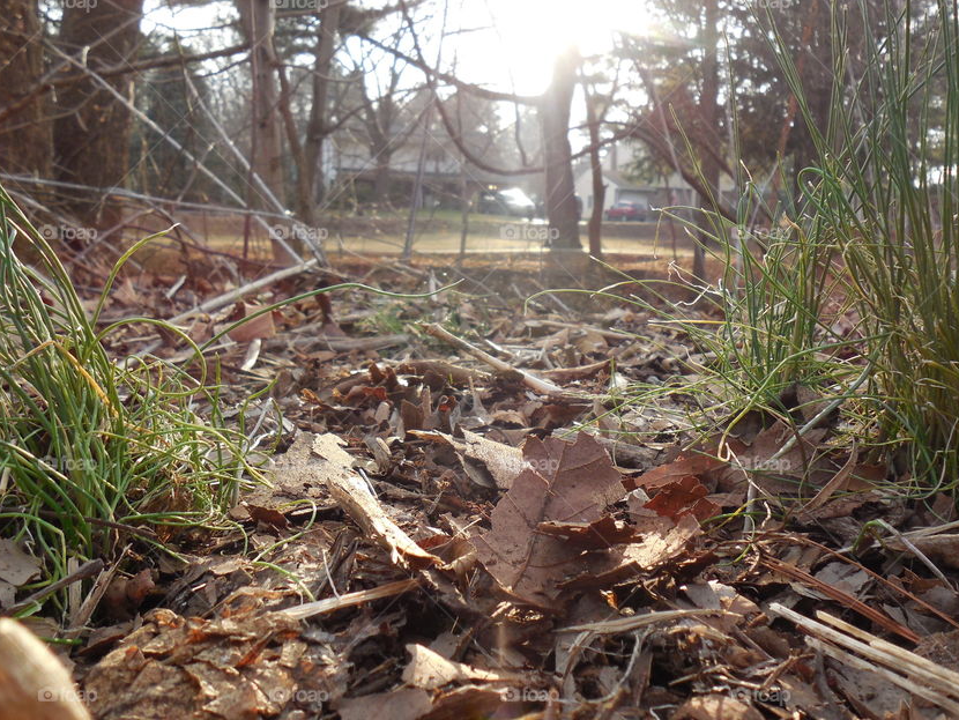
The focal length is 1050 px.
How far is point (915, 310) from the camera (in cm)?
66.3
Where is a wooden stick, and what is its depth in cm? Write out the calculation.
Position in the image: (497, 362)
Edge pixels: (423, 325), (578, 395)
Size in the image = √((578 − 423)² + (395 − 325)²) = 170 px
True size ≈ 15.9 cm
Depth = focal length × true size / size in the image = 1050 × 15.9 / 170 = 98.2 cm
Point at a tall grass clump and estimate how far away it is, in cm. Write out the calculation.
Position in the image: (768, 304)
Edge pixels: (752, 182), (768, 413)
Size in the image = √((768 − 752)² + (413 − 182)²) = 232 px
True size ≈ 17.0 cm
Depth = focal length × true size / size in the image = 1050 × 17.0 / 232 = 76.9 cm
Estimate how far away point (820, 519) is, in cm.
67.3
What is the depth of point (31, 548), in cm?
59.8
